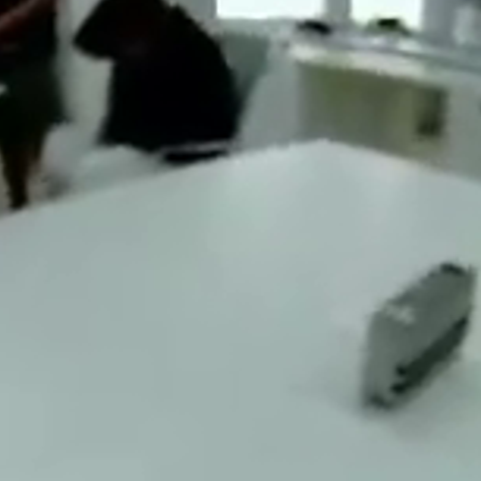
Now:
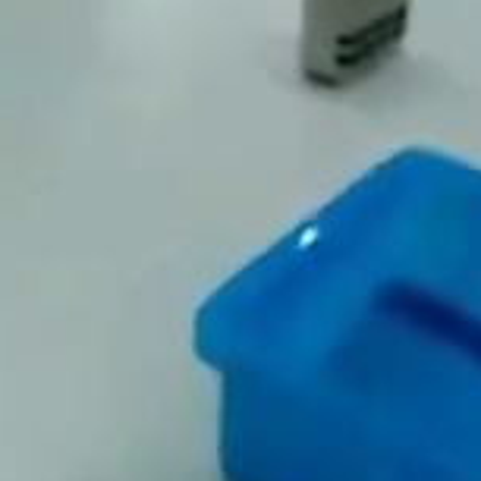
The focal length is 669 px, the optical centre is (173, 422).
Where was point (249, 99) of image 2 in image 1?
[310, 426]
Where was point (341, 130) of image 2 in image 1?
[388, 463]
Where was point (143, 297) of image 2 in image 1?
out of view
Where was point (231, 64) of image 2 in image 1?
[299, 372]
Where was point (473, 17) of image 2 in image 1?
out of view
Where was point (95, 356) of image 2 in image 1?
out of view
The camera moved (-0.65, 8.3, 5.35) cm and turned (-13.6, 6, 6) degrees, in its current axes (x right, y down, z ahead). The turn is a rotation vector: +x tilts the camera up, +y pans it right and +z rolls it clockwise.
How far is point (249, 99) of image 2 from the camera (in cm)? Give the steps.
In image 1: (310, 426)
Lens distortion: too large to triangulate
Depth by eye ≈ 34.4 cm
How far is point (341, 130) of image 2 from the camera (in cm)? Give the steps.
In image 1: (388, 463)
Lens distortion: too large to triangulate
Depth by eye ≈ 31.9 cm
